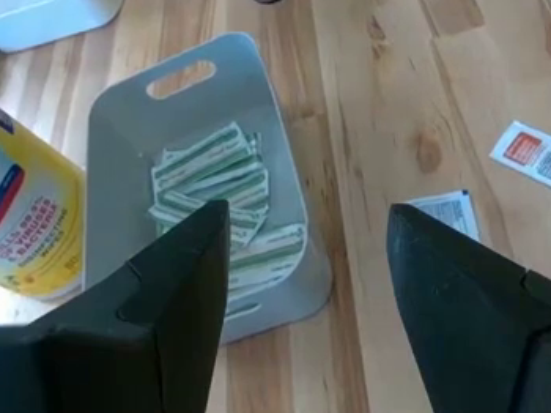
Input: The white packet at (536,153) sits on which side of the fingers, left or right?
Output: It's right for the white packet at (536,153).
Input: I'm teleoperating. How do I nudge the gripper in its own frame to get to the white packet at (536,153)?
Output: Shift 6.2 inches right, 2.4 inches down and 8.1 inches forward.
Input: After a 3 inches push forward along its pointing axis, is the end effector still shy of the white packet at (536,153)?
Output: Yes
